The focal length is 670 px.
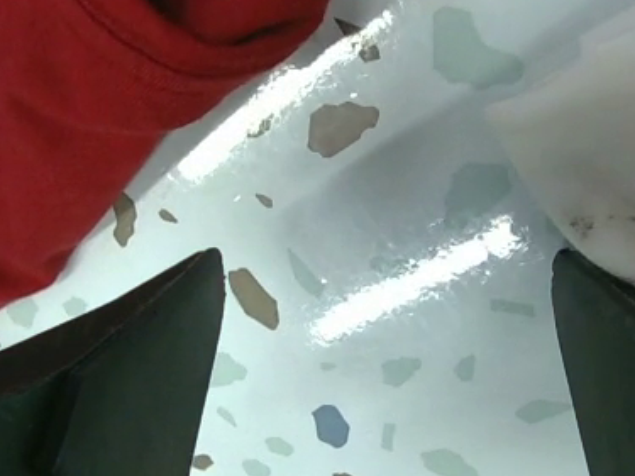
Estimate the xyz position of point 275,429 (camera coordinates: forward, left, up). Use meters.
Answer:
(0.215, 0.013, -0.059)

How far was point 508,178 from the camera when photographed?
0.145 meters

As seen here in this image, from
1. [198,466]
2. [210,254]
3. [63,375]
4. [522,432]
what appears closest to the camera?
[63,375]

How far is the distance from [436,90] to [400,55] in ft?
0.036

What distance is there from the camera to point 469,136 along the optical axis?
0.144 m

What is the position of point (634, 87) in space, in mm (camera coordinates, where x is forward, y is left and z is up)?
(96, -48, 23)

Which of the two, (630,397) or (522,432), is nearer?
(630,397)

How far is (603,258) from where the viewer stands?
121mm

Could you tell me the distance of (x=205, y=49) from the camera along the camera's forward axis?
12.9 cm

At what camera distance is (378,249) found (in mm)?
169

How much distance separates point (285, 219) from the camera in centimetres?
17.8

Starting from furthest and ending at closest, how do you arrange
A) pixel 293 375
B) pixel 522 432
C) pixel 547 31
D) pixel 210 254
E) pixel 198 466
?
pixel 198 466
pixel 293 375
pixel 522 432
pixel 210 254
pixel 547 31

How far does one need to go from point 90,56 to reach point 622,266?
116mm

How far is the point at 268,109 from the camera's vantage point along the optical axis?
16.5 cm

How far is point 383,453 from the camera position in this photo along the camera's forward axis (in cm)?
19.9

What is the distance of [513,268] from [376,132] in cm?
4.5

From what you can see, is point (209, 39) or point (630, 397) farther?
point (209, 39)

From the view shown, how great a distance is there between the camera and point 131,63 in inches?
5.42

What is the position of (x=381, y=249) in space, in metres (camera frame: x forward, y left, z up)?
(0.168, -0.016, -0.003)

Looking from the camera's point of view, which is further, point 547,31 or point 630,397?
point 547,31

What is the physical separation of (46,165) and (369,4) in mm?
91
